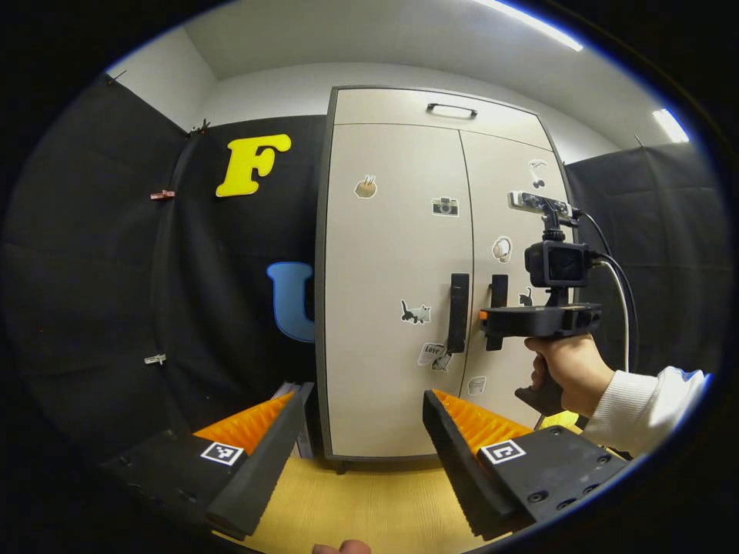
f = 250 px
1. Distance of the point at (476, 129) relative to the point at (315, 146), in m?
about 0.641 meters
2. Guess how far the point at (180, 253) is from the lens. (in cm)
about 75.2 centimeters
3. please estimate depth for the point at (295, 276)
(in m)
about 0.814 meters
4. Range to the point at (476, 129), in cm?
about 41.2 centimeters
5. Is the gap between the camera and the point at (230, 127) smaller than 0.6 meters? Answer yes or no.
no
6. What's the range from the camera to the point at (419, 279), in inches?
about 16.1 inches
